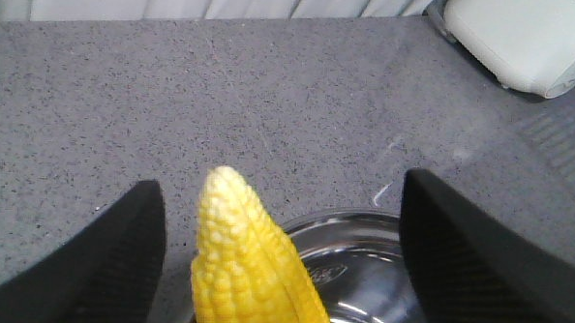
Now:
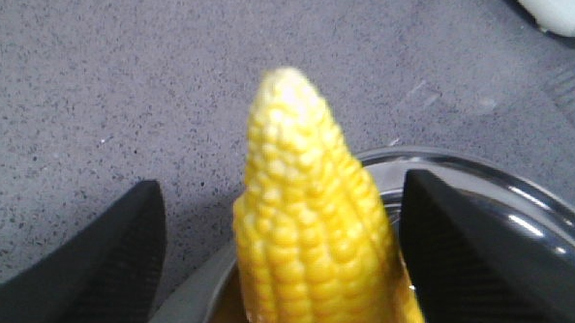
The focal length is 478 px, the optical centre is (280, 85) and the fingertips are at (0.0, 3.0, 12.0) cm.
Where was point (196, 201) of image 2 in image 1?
[179, 260]
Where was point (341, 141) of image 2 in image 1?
[263, 215]
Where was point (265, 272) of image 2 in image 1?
[210, 311]
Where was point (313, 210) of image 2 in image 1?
[241, 266]
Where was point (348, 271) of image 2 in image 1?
[266, 308]
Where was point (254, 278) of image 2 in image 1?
[203, 316]
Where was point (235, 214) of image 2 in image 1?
[192, 270]
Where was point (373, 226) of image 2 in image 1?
[286, 276]
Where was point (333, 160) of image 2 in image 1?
[255, 229]
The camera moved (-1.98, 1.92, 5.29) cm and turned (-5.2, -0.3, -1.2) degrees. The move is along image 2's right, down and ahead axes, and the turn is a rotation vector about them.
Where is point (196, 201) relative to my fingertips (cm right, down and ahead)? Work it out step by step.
In image 1: (179, 260)
Lens distortion: small, but there's too little parallax to triangulate reliably
Depth ~ 30.7 cm
Right of the camera = (x - centre x) * depth / focal length = (196 - 280) * 30.7 / 478 = -5.4 cm
Down from the camera = (y - centre y) * depth / focal length = (201 - 85) * 30.7 / 478 = 7.5 cm
From the fingertips = (right, down, depth) - fingertips = (-5.4, 7.5, 30.7) - (0.0, 3.0, 12.0) = (-5.4, 4.5, 18.7) cm
Would the fingertips close on that exact spot? no
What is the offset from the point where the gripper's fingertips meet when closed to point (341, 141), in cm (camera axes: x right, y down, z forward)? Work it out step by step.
In image 1: (263, 215)
Lens distortion: small
Without the rotation = (263, 215) rotated by (5.2, 0.3, 1.2) degrees = (264, 169)
Shift in x = 264 - 341 = -77 px
Pixels from centre = 264 - 280 = -16 px
Depth = (focal length * move right - pixels from centre * move ahead) / shift = (478 * (-1.98) - (-16) * 5.29) / (-77) = (-946.44 - (-84.64)) / (-77) = -861.8 / (-77) = 11.2 cm
Right of the camera = (x - centre x) * depth / focal length = (341 - 280) * 11.2 / 478 = 1.4 cm
Down from the camera = (y - centre y) * depth / focal length = (141 - 85) * 11.2 / 478 = 1.3 cm
From the fingertips = (right, down, depth) - fingertips = (1.4, 1.3, 11.2) - (0.0, 3.0, 12.0) = (1.4, -1.7, -0.8) cm
Would the fingertips close on that exact spot? no
